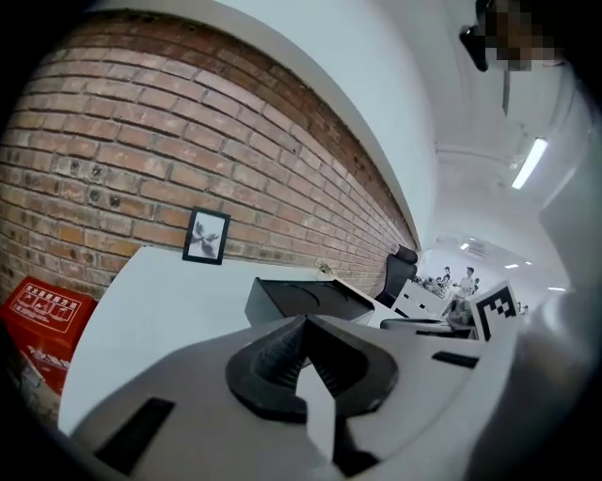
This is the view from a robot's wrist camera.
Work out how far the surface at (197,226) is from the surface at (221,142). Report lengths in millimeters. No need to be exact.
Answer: 250 mm
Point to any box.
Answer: (306,300)
